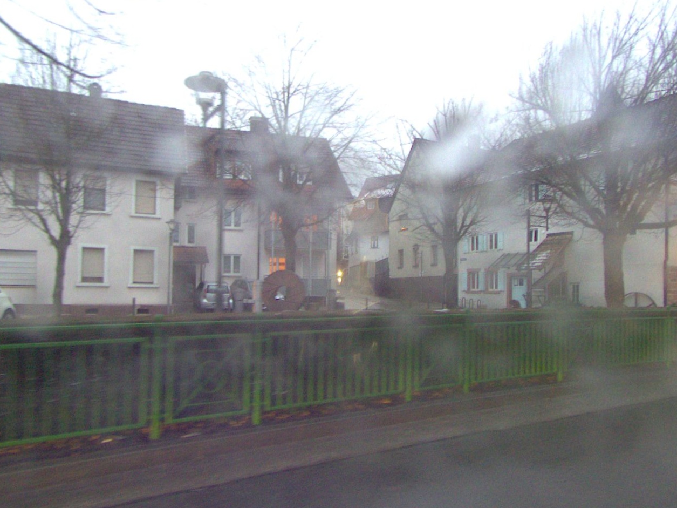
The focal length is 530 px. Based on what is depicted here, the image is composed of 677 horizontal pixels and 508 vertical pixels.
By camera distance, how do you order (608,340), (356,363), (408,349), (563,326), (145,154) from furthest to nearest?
(145,154) > (608,340) > (563,326) > (408,349) > (356,363)

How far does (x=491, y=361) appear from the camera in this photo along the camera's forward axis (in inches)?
287

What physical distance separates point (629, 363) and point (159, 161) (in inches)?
756

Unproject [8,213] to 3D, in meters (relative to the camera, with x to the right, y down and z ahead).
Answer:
(-13.05, -1.55, 19.74)

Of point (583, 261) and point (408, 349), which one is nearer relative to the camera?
point (408, 349)

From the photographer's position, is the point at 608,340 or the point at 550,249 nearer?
the point at 608,340

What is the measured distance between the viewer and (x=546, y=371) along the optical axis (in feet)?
26.4

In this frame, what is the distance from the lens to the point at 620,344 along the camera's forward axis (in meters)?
9.15

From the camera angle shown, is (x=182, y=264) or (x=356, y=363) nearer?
(x=356, y=363)

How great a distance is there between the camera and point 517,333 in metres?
7.64

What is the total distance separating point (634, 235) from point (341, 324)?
922 inches

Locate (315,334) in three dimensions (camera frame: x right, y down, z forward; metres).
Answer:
(-0.25, 0.81, 5.52)

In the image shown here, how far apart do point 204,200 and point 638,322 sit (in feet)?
83.4

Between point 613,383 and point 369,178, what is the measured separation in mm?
11744

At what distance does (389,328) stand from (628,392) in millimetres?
3568

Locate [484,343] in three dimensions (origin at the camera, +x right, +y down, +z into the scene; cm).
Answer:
(189, 113, 723)

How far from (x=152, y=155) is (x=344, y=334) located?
19573 mm

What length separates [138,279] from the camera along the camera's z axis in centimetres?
2210

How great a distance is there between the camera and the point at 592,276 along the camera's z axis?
26.9m

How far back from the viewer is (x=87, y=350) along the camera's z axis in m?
4.13

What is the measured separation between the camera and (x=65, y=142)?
13.8 metres

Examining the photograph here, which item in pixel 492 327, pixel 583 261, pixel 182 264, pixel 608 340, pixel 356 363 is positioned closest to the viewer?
pixel 356 363

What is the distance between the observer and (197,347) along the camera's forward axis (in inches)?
184
